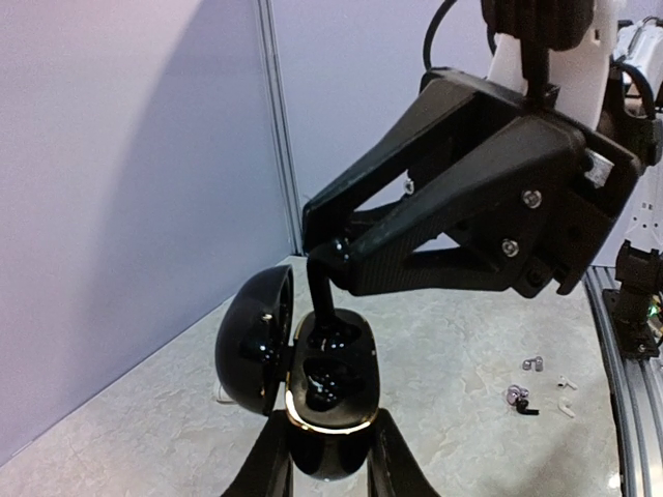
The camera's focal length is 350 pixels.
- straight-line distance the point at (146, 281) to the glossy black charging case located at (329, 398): 23.3 in.
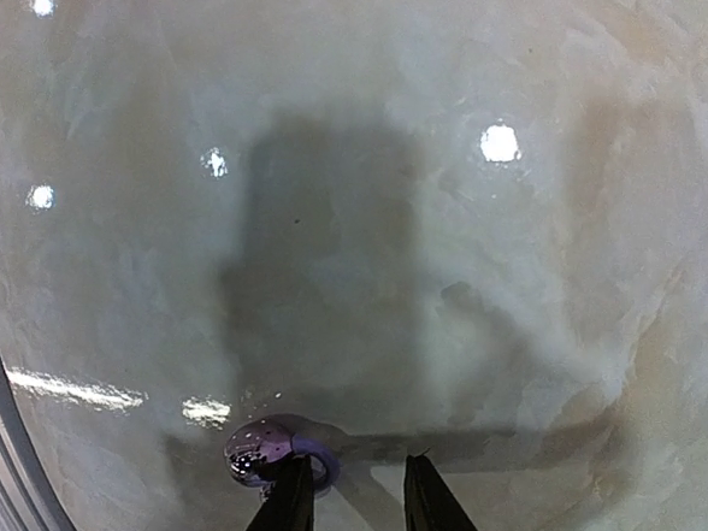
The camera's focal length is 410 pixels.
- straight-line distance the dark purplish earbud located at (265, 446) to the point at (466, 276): 2.4 in.
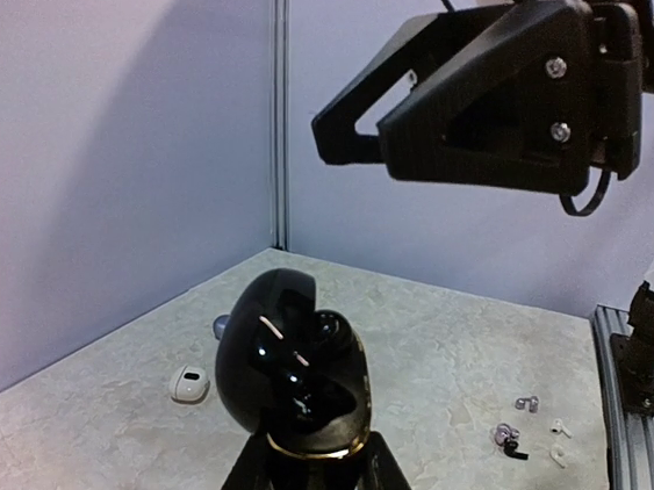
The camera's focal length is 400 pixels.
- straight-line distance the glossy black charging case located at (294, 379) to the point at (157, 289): 25.3 in.
